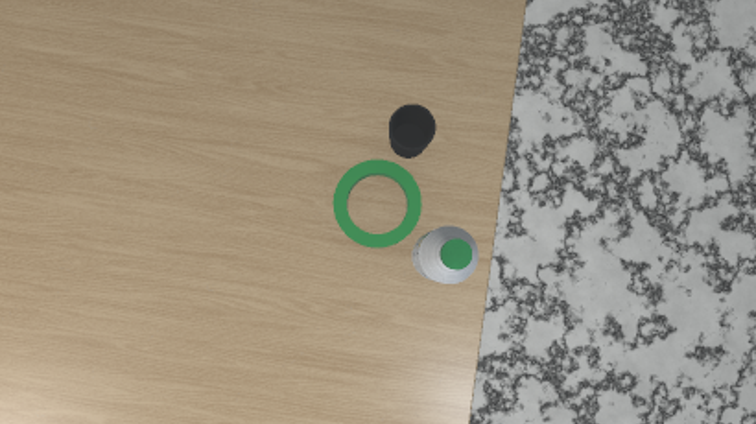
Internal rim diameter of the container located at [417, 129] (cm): 4.9
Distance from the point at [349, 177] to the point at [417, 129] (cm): 11.0
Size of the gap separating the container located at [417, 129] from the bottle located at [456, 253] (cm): 9.4
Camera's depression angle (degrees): 85
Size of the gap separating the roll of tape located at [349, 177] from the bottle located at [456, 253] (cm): 1.3
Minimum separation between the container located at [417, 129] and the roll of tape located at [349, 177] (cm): 1.3
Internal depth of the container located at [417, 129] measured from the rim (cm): 7.0
